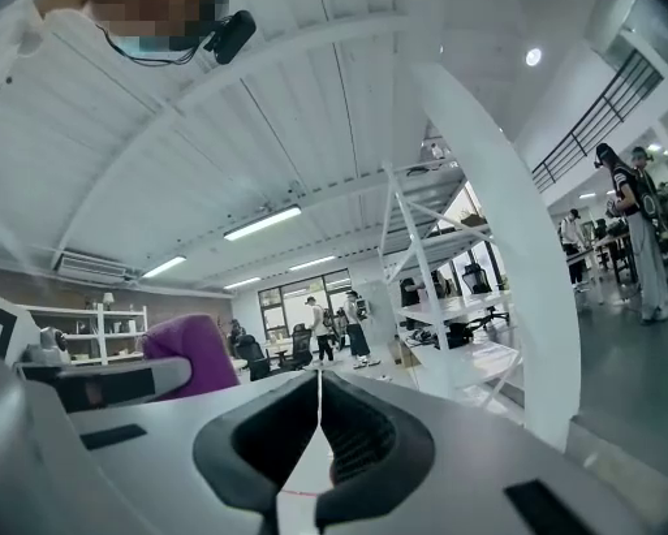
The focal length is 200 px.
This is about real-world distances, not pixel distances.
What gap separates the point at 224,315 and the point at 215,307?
390 millimetres

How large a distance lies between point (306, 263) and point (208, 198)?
8.824 feet

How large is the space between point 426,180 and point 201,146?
78.41 inches

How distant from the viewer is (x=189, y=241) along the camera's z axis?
298.2 cm

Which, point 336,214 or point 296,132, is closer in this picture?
point 296,132

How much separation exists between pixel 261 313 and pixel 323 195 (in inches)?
135.22

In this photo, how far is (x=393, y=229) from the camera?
1982mm

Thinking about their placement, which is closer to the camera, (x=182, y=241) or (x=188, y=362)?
(x=188, y=362)

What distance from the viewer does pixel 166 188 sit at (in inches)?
69.43

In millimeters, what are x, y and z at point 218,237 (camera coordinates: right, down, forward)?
(-1936, -515, 2974)

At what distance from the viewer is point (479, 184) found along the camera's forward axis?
0.894 m

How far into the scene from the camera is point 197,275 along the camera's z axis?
14.896ft

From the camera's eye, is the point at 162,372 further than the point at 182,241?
No

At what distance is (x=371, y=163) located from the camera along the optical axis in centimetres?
241.4

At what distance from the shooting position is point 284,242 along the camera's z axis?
4.170 meters

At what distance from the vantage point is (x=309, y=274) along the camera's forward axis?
4.745m

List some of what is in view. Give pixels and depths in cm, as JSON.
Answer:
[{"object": "cloth", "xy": [192, 353], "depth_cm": 13.6}]

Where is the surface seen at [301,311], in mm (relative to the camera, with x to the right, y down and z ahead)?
(-767, 1049, 4523)
